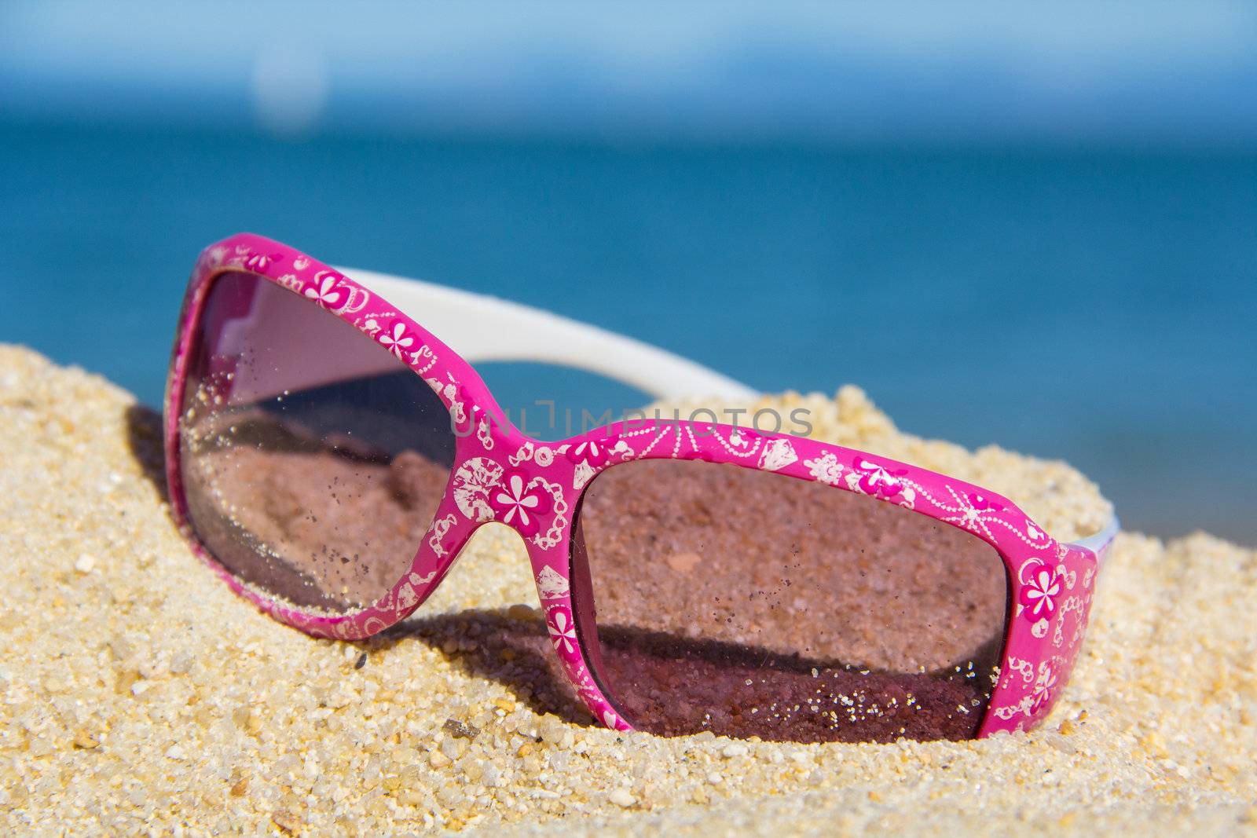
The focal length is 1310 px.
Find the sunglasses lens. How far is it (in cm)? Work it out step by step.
Position in the image: (783, 607)
Opposite edges: (572, 565), (998, 649)
Apparent span = √((998 − 572)² + (649 − 565)²) = 434 px
Physical span ≈ 5.4 cm
Distance = focal length × physical span / apparent span = 1310 × 5.4 / 434 = 16.3 cm
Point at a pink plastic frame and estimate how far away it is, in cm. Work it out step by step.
Position in the image: (580, 460)
Opposite edges: (173, 370), (1085, 618)
Apparent span = √((1085 − 173)² + (618 − 370)²) = 945 px
Physical span ≈ 11.5 cm
Distance = focal length × physical span / apparent span = 1310 × 11.5 / 945 = 15.9 cm
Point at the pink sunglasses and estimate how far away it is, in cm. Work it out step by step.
Position in the image: (602, 514)
Opposite edges: (173, 378), (1070, 665)
Apparent span = √((1070 − 173)² + (665 − 378)²) = 942 px
Physical span ≈ 11.9 cm
Distance = focal length × physical span / apparent span = 1310 × 11.9 / 942 = 16.5 cm
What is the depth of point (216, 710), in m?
0.16
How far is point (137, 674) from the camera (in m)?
0.16
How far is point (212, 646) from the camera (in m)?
0.17
